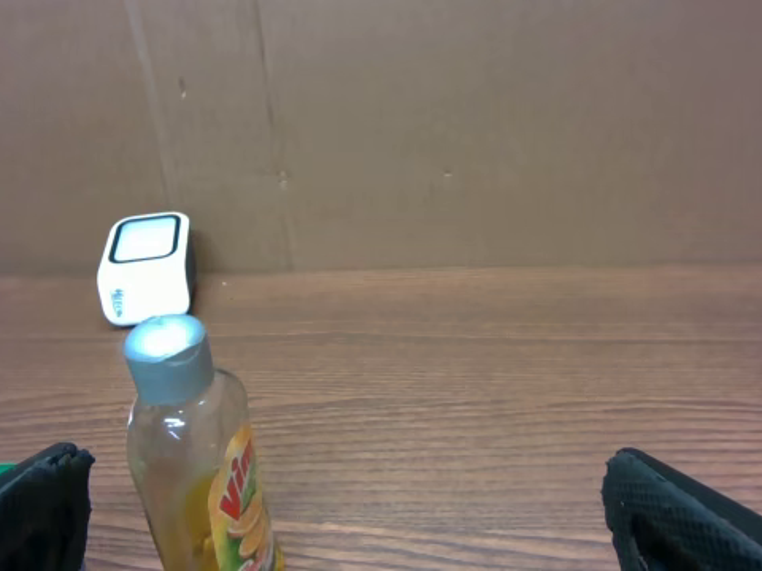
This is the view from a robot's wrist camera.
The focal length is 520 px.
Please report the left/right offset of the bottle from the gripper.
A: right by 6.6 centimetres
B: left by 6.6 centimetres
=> B
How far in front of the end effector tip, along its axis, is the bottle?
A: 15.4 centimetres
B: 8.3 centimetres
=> B
